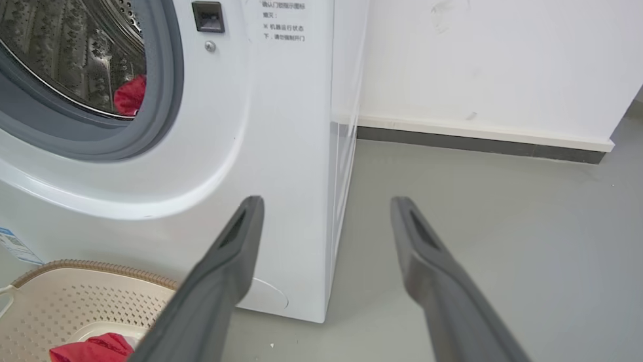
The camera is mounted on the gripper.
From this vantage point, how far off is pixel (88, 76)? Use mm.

602 mm

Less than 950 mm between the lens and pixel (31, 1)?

yes

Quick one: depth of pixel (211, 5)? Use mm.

242 mm

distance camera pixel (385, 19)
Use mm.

764 mm

